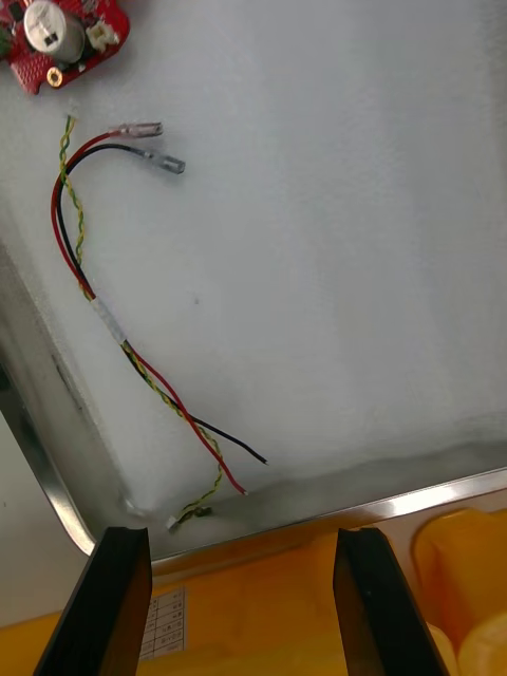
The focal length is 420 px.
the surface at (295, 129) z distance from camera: 0.17 m.
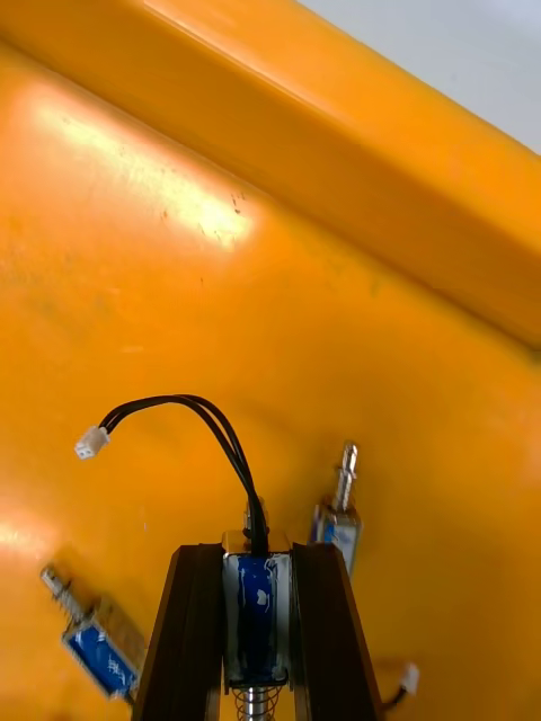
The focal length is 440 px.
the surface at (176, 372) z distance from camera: 0.15 m.
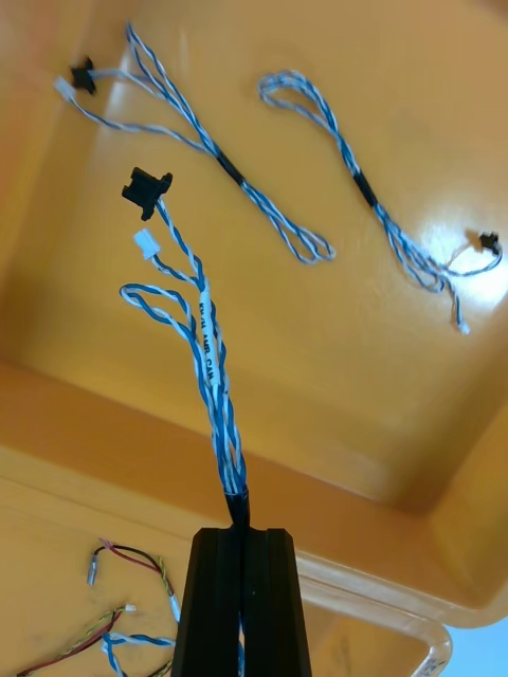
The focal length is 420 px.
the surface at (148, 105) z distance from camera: 0.20 m.
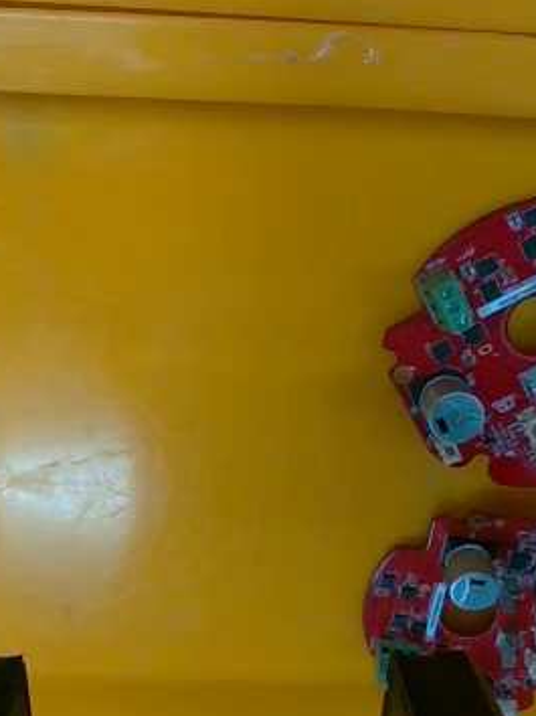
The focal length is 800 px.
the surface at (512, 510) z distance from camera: 0.28 m.
